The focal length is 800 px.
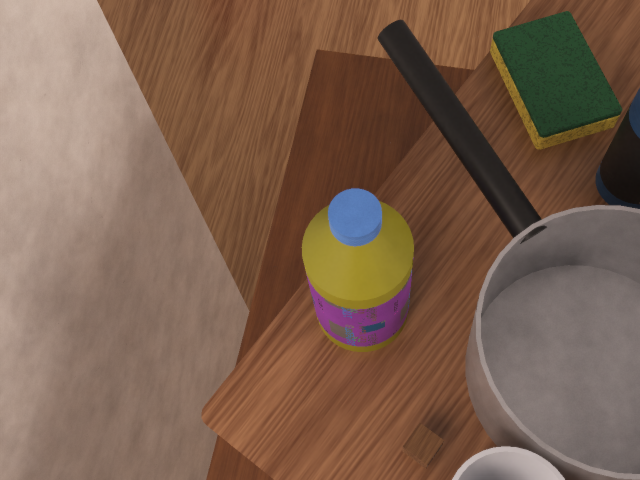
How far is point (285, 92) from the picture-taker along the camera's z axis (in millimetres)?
1809

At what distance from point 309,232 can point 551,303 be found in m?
0.204

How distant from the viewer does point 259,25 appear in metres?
1.889

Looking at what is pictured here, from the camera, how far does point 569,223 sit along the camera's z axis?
0.526 metres

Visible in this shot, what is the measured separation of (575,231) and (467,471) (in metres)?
0.179

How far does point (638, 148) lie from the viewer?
0.539 meters

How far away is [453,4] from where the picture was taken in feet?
6.141

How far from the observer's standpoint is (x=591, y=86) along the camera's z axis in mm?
628

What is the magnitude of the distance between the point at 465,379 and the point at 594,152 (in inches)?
8.40

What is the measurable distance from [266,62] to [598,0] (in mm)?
1227

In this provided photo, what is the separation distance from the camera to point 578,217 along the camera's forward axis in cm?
51.9

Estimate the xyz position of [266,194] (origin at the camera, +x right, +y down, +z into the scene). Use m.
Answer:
(-0.114, -0.097, 1.709)

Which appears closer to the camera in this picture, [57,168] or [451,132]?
[451,132]

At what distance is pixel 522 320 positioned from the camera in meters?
0.579

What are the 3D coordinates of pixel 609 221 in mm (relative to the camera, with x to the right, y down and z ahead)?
(190, -12, 525)

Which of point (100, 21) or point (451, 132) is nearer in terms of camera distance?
point (451, 132)

